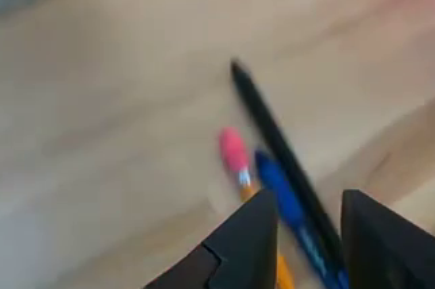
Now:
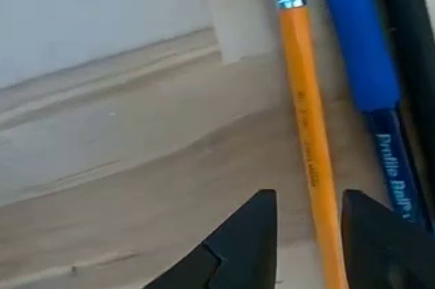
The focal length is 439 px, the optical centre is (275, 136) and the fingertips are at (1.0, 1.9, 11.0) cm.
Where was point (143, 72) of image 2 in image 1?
[174, 229]
